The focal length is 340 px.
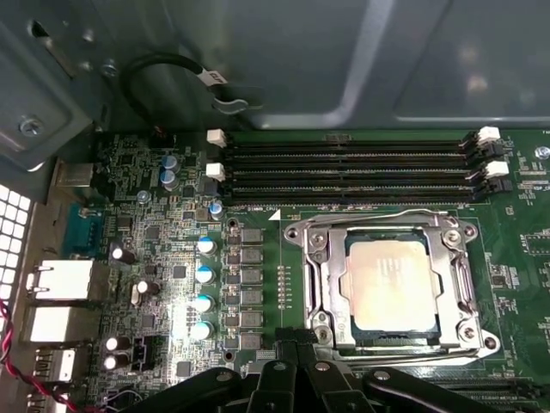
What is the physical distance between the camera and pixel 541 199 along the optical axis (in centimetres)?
18.6

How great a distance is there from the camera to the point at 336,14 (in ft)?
0.43

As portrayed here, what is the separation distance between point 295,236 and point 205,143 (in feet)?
0.25

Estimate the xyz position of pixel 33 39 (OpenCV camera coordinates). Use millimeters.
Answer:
(-80, -57, 112)

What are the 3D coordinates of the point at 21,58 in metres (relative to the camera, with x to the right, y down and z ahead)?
(-0.083, -0.050, 0.110)

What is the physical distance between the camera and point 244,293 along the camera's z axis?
16.4cm

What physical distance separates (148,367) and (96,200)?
0.298 ft

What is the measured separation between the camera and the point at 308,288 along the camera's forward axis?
16.7cm

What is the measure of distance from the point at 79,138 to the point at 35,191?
0.144 feet

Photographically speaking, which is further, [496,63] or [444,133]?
[444,133]

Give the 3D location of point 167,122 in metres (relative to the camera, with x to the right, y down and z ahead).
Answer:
(-0.060, -0.049, 0.190)

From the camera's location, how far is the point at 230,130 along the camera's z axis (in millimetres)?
201

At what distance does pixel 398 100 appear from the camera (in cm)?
17.8

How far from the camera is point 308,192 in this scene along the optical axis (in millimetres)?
186

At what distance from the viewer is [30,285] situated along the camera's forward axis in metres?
0.14

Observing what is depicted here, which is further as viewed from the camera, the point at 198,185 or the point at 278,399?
the point at 198,185

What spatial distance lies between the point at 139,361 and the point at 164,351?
0.043 feet

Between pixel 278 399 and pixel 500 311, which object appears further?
pixel 500 311

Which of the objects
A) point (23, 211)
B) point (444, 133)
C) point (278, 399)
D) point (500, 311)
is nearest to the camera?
point (278, 399)

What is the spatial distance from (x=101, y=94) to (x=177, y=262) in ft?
0.29

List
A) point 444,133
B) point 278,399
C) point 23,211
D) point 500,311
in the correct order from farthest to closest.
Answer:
point 444,133, point 500,311, point 23,211, point 278,399

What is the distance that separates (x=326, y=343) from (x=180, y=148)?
0.13 m

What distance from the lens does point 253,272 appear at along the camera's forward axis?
0.551 ft
